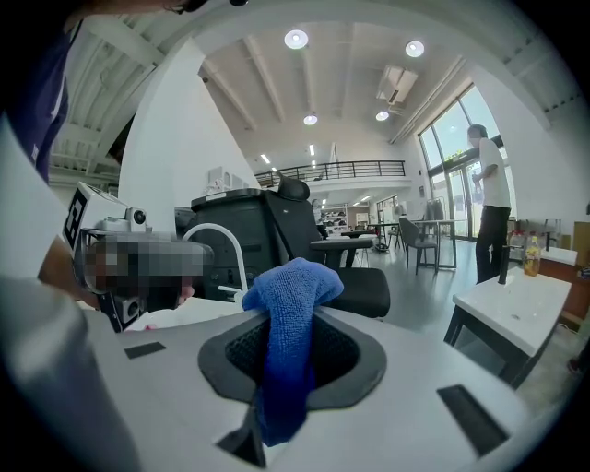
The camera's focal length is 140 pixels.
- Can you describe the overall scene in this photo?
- This is a fisheye view of a bright, high-ceilinged indoor workspace with white walls, a railed upper level and tall windows. A gripper holds a blue cloth in the foreground, with office chairs and tables behind it. A person in a light top and dark trousers stands on the right.
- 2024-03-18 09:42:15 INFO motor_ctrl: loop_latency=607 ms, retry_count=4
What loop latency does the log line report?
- 607 ms
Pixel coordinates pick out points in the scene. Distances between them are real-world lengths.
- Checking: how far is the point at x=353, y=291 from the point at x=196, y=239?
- Around 0.96m.
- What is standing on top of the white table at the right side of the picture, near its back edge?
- It is a bottle with yellowish-orange contents, next to a dark upright object.
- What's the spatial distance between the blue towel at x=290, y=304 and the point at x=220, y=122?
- Around 3.38m.
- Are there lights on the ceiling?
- Yes, several round lights are on the ceiling.
